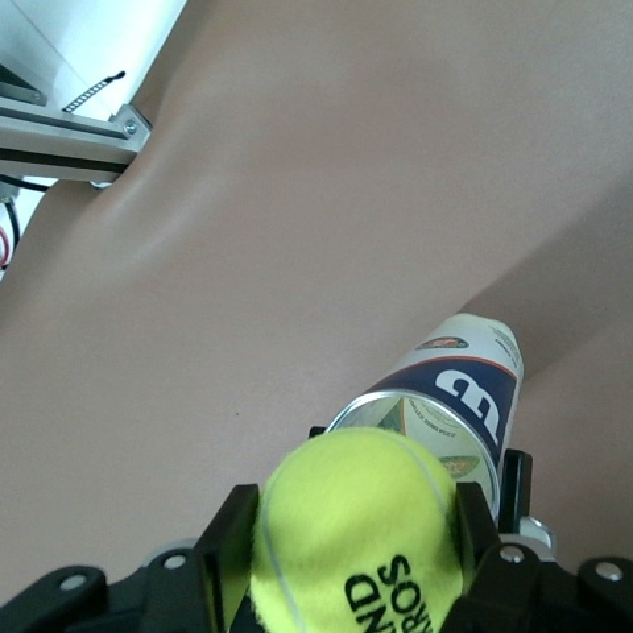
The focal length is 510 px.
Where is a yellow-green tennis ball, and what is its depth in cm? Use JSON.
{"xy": [356, 547], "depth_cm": 12.5}
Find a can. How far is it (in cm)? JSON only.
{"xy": [447, 396], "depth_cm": 19.9}
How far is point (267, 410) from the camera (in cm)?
46.5
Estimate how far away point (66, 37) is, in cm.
46.6
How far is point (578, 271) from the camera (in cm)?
36.8
